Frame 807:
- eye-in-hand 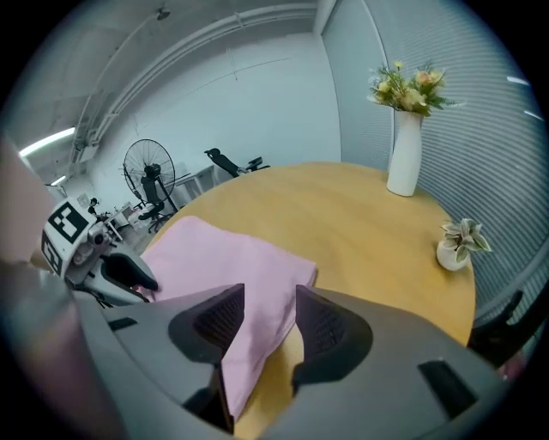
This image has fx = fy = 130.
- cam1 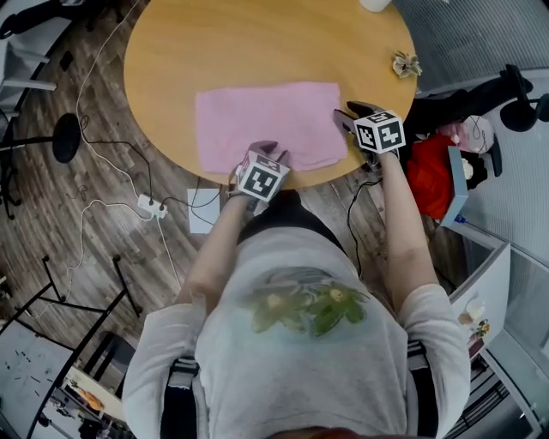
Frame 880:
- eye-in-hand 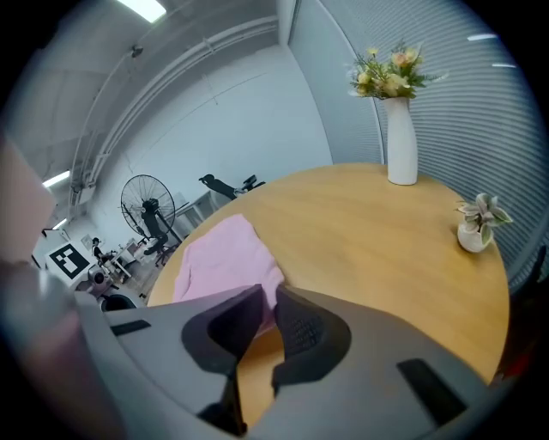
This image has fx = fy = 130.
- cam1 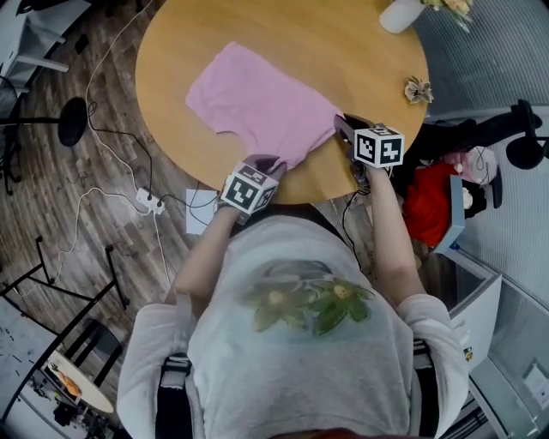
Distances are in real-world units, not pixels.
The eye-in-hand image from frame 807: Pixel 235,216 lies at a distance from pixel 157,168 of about 5.4 ft.
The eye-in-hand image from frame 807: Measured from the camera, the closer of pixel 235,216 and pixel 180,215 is pixel 235,216.
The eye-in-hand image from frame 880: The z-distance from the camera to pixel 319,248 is 0.8 ft.
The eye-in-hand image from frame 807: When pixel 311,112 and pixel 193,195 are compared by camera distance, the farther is pixel 193,195.
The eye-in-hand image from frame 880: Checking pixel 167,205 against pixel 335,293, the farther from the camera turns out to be pixel 167,205.
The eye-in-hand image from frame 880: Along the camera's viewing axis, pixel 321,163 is 6.4 ft out.
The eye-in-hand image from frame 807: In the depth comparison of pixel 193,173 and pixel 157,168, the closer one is pixel 157,168.
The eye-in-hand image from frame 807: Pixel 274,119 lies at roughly 5.5 ft from the camera.
